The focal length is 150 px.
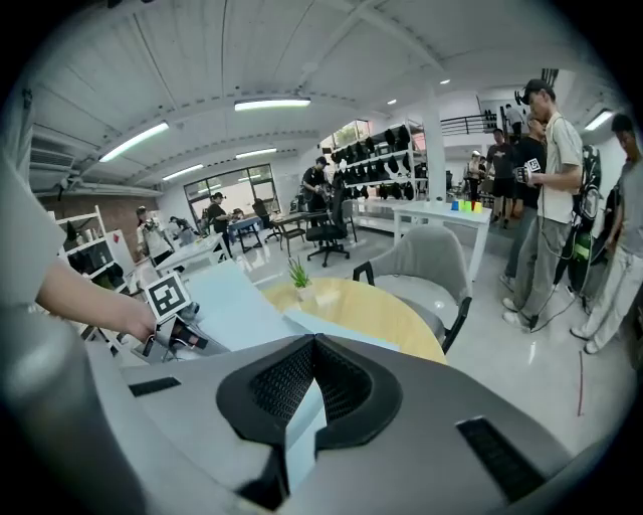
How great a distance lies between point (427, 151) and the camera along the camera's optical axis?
5.898 feet

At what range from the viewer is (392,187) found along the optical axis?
2208 millimetres

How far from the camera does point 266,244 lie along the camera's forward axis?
3.722 m

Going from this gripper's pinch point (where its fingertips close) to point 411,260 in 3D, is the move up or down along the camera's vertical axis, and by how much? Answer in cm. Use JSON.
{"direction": "up", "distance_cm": 4.7}

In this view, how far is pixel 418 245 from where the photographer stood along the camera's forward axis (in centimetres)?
68.8

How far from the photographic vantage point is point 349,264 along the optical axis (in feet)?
6.884

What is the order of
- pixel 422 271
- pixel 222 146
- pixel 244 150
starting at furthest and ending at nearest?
pixel 244 150 → pixel 222 146 → pixel 422 271

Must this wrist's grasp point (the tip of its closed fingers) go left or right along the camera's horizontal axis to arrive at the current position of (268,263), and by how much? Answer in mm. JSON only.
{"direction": "left", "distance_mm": 902}

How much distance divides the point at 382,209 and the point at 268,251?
291.4 cm

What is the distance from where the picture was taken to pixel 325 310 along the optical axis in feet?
1.289

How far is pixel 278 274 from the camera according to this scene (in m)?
2.230

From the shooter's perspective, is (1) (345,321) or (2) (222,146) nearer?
(1) (345,321)

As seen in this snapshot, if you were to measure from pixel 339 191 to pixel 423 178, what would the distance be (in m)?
1.496

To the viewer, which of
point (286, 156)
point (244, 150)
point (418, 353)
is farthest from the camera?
point (286, 156)

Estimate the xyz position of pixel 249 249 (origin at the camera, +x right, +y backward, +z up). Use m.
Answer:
(-1.736, -3.625, 0.224)

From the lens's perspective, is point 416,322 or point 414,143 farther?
point 414,143

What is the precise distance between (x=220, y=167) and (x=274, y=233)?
3116mm

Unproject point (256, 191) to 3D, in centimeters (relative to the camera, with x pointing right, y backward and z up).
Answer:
(-213.6, -477.8, 231.5)

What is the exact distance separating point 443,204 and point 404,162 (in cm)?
113.1

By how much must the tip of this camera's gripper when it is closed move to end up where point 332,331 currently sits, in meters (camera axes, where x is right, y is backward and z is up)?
(0.031, -0.152, -0.078)

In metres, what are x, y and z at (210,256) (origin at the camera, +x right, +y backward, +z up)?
(-0.975, -1.203, 0.017)

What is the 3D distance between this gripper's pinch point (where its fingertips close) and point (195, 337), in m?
0.229

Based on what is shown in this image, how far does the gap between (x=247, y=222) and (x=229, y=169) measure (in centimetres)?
269.3

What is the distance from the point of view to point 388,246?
7.783ft

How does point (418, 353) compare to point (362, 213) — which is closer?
point (418, 353)

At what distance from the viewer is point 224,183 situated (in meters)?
4.334

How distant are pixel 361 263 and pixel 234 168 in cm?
508.1
